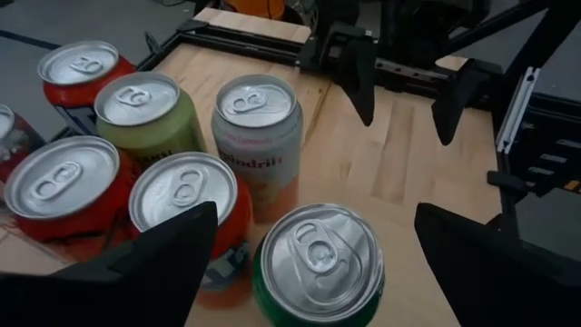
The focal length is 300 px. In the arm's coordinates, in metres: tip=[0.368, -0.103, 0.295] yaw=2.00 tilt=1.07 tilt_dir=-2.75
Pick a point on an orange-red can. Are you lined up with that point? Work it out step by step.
Orange-red can: pixel (191, 178)
Where the gripper would land if lowered vertically: (311, 249)
Offset right in the image ≈ -0.063 m
Offset up in the image ≈ 0.041 m
Image right, in the arm's axes = (cos(yaw), sin(yaw)) = (cos(2.00), sin(2.00)) = (-0.416, 0.909)
Image up, in the arm's axes = (-sin(yaw), cos(yaw)) = (-0.909, -0.416)
Move = offset right × image right + offset up × image up = -0.063 × (-0.416, 0.909) + 0.041 × (-0.909, -0.416) = (-0.011, -0.074) m
Target = tip + move = (0.368, -0.103) + (-0.011, -0.074) = (0.357, -0.177) m
Length of the move = √((-0.011)² + (-0.074)²) = 0.075 m
Lined up (within 0.02 m)? 0.075 ≥ 0.02, so no
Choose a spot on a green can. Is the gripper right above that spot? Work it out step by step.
Green can: pixel (148, 123)
Where the gripper would land if lowered vertically: (311, 249)
Offset right in the image ≈ -0.100 m
Offset up in the image ≈ 0.084 m
Image right, in the arm's axes = (cos(yaw), sin(yaw)) = (cos(2.00), sin(2.00)) = (-0.416, 0.909)
Image up, in the arm's axes = (-sin(yaw), cos(yaw)) = (-0.909, -0.416)
Move = offset right × image right + offset up × image up = -0.100 × (-0.416, 0.909) + 0.084 × (-0.909, -0.416) = (-0.035, -0.126) m
Target = tip + move = (0.368, -0.103) + (-0.035, -0.126) = (0.333, -0.229) m
Length of the move = √((-0.035)² + (-0.126)²) = 0.131 m
Lined up (within 0.02 m)? 0.131 ≥ 0.02, so no
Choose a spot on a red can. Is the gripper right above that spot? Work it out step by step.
Red can: pixel (79, 67)
Where the gripper would land if lowered vertically: (311, 249)
Offset right in the image ≈ -0.166 m
Offset up in the image ≈ 0.135 m
Image right, in the arm's axes = (cos(yaw), sin(yaw)) = (cos(2.00), sin(2.00)) = (-0.416, 0.909)
Image up, in the arm's axes = (-sin(yaw), cos(yaw)) = (-0.909, -0.416)
Move = offset right × image right + offset up × image up = -0.166 × (-0.416, 0.909) + 0.135 × (-0.909, -0.416) = (-0.054, -0.207) m
Target = tip + move = (0.368, -0.103) + (-0.054, -0.207) = (0.314, -0.310) m
Length of the move = √((-0.054)² + (-0.207)²) = 0.214 m
Lined up (within 0.02 m)? 0.214 ≥ 0.02, so no
